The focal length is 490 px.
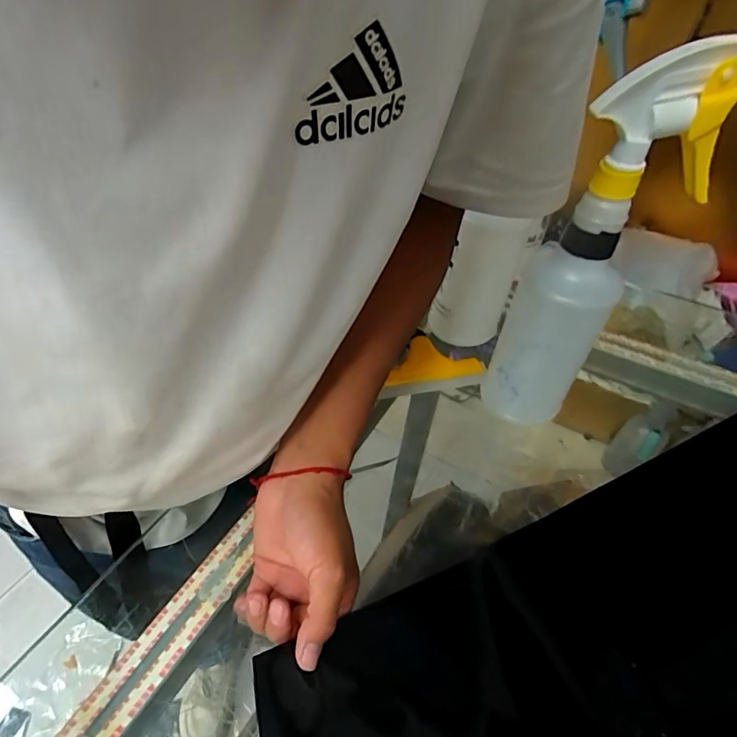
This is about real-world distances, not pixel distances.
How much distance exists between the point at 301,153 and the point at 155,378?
0.12 m

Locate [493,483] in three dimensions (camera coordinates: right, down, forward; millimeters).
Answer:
(380, 365, 1506)

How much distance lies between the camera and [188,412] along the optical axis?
26.2cm

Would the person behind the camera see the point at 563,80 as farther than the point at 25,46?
Yes

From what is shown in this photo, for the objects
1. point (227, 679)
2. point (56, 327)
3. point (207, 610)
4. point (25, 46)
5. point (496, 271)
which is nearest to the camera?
point (25, 46)

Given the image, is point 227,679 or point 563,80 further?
point 227,679

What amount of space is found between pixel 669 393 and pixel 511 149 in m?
0.42

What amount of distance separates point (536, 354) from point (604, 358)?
21.9 centimetres

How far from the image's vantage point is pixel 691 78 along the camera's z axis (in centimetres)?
35.6

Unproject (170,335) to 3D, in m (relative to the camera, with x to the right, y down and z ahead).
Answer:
(-0.091, -0.014, 0.219)

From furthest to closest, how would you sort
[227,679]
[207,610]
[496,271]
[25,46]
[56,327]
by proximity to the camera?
[227,679]
[496,271]
[207,610]
[56,327]
[25,46]

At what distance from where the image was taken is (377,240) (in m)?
0.28

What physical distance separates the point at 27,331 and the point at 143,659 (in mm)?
271

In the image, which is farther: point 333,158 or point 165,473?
point 165,473

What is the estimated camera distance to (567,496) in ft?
3.00

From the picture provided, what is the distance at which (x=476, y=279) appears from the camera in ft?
1.82

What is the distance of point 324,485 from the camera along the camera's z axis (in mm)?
343

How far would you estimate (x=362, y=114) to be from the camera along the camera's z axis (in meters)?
0.22

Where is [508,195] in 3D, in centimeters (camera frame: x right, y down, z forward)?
(8.7, -10.6, 33.5)

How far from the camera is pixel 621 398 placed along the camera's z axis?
1684 mm

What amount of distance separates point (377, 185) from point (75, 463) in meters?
0.21

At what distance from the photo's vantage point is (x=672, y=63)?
1.157 feet

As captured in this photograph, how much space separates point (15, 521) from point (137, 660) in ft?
0.59
